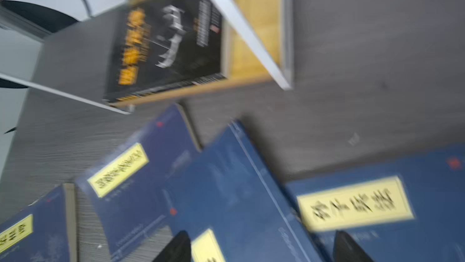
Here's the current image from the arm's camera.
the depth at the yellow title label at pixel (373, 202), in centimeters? 18.5 centimeters from the camera.
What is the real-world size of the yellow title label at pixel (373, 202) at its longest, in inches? 3.6 inches or so.
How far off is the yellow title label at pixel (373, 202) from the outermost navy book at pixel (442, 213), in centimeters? Around 4.8 centimeters, point to point.
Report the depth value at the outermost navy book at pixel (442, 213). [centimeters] It's about 16.5 centimeters away.
